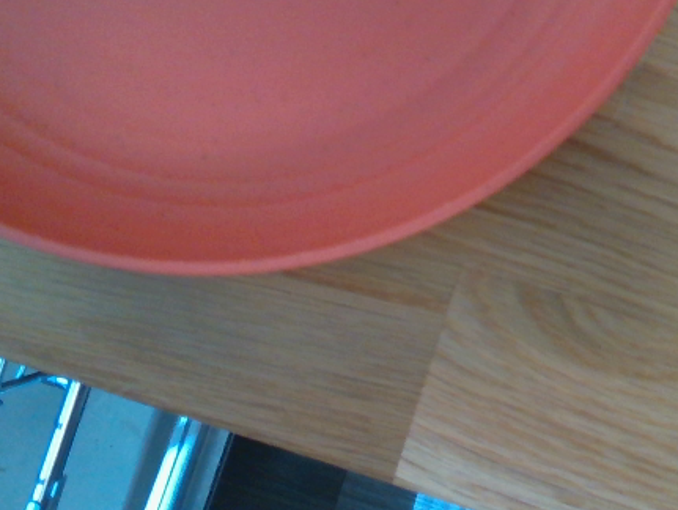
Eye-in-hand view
lens-to-pixel (455, 29) distance	0.231 m
coral-red plate (x, y)	(279, 29)
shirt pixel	can't see any shirt
